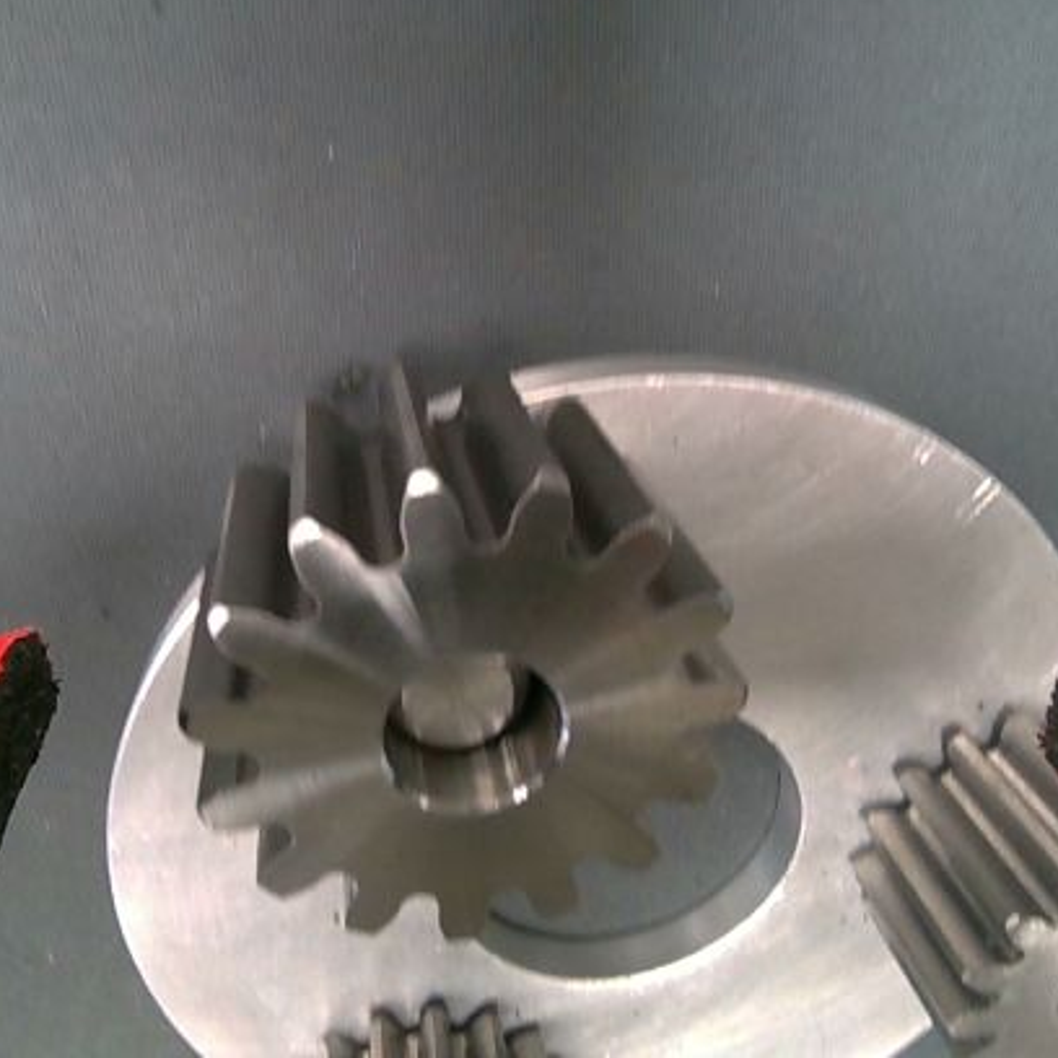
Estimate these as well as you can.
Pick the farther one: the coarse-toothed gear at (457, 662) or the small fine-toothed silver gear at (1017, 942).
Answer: The small fine-toothed silver gear.
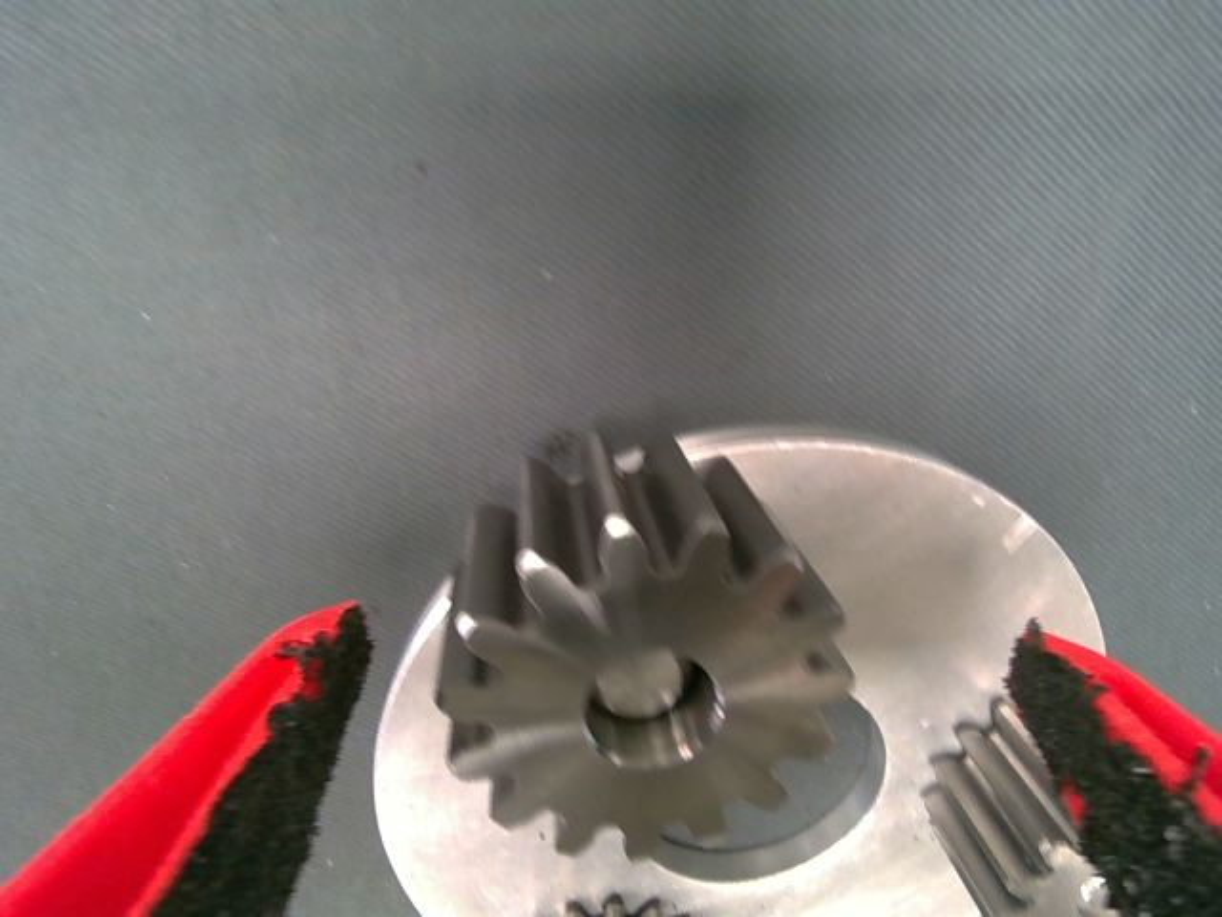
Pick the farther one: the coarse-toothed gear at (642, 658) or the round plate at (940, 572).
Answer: The round plate.
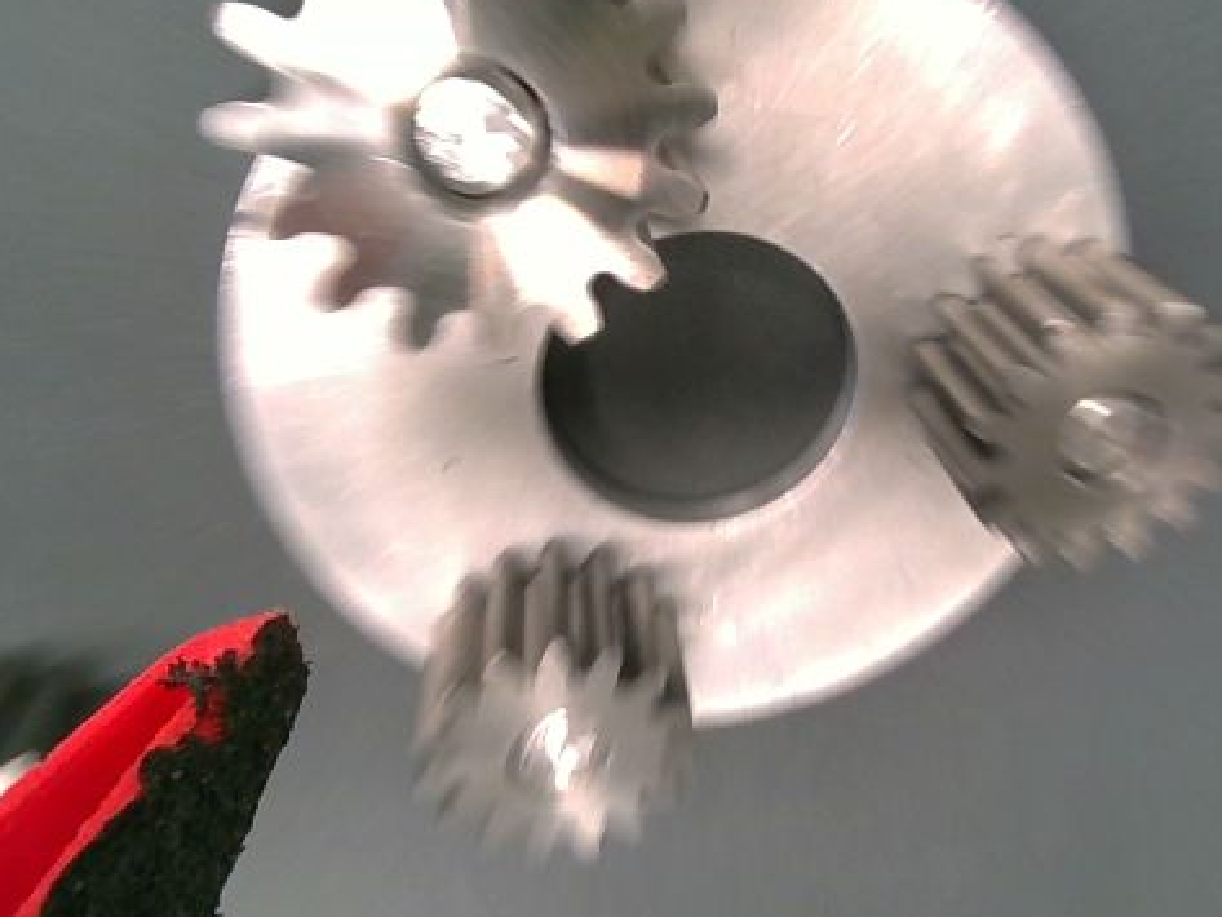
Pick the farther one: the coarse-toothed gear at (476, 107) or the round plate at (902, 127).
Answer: The round plate.
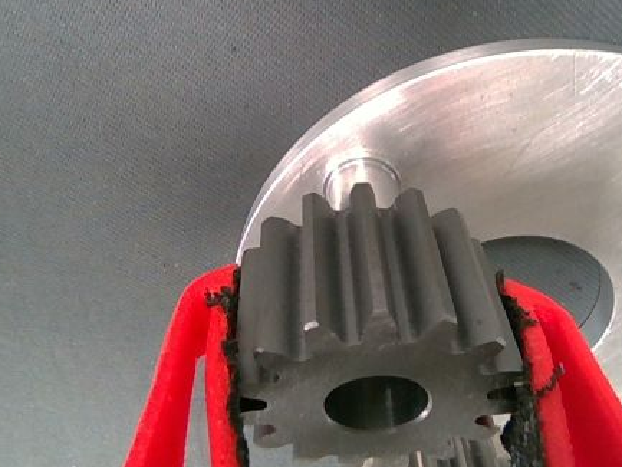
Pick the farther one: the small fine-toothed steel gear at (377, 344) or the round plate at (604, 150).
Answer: The round plate.
